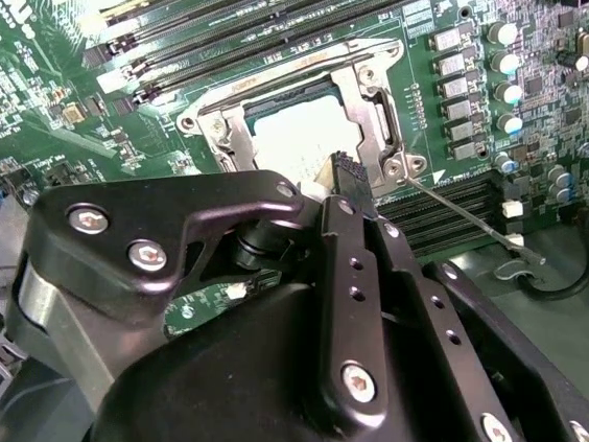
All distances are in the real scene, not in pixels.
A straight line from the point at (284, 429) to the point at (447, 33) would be 157 millimetres long.
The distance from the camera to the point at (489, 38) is 166 millimetres.
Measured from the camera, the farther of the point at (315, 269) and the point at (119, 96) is the point at (119, 96).
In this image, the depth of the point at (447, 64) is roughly 166 millimetres.
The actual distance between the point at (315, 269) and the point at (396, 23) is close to 117 millimetres.
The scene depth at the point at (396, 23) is 163 millimetres.
